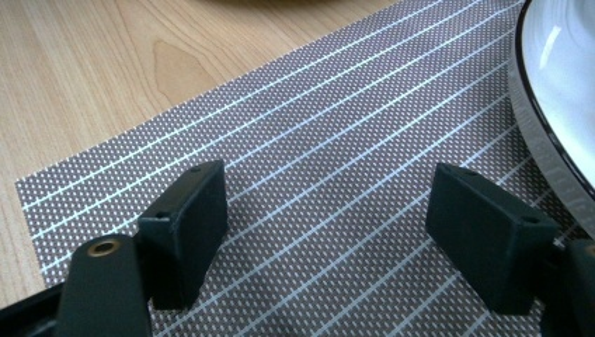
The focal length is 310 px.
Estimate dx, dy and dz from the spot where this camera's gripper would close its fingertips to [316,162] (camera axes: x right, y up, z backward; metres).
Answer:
(-0.001, 0.009, -0.004)

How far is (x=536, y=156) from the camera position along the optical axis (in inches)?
3.66

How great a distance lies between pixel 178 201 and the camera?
0.223ft

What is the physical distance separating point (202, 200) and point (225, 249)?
0.032 meters

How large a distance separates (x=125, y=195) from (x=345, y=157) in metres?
0.082

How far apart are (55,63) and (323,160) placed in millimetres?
134

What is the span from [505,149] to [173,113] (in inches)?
5.35

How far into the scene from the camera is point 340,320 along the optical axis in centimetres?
9.0

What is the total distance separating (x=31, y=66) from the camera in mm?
140

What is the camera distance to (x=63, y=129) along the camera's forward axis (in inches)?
4.85

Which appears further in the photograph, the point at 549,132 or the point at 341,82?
the point at 341,82

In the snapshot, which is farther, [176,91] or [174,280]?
[176,91]

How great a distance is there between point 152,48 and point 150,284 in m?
0.122

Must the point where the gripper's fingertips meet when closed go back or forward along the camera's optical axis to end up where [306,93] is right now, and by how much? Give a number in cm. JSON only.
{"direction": "forward", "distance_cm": 2.1}

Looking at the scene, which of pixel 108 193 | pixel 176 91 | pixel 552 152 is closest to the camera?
pixel 552 152

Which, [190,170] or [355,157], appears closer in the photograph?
[190,170]

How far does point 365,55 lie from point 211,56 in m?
0.074

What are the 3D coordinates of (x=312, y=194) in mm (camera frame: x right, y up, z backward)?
(6, -10, -110)

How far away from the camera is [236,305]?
0.092m

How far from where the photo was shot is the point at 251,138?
0.122 metres

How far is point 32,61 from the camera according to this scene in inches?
5.59

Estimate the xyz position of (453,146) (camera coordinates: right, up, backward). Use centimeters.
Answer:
(6.2, 0.8, -12.1)

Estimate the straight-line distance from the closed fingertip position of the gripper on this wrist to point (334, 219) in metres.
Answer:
0.014

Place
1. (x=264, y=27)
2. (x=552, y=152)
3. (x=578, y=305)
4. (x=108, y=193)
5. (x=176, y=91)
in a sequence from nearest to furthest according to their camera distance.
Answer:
(x=578, y=305), (x=552, y=152), (x=108, y=193), (x=176, y=91), (x=264, y=27)

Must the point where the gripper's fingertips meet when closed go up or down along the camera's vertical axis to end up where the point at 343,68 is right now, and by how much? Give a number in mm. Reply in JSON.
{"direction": "up", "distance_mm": 53}

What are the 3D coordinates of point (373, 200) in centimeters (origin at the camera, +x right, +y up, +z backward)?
(2.8, -1.1, -10.9)

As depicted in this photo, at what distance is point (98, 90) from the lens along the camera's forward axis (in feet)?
0.439
